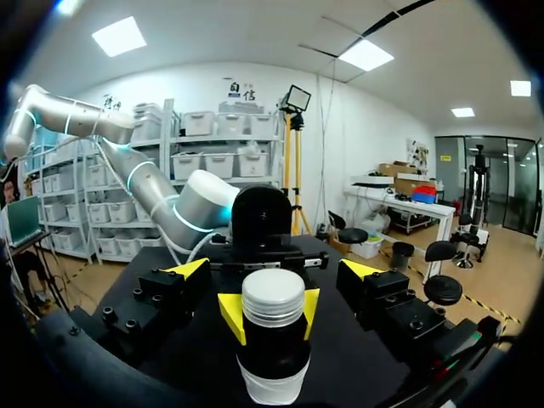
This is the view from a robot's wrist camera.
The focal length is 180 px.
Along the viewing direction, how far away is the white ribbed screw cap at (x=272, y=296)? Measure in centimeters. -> approximately 8.4 centimeters
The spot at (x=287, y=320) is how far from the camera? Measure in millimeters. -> approximately 76 millimeters
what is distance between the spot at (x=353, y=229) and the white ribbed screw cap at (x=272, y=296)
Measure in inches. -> approximately 69.9 inches
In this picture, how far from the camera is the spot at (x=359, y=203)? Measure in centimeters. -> approximately 266.3 centimeters
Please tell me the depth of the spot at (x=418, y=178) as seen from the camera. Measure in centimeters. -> approximately 212.6 centimeters
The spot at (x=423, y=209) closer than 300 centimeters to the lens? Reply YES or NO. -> YES
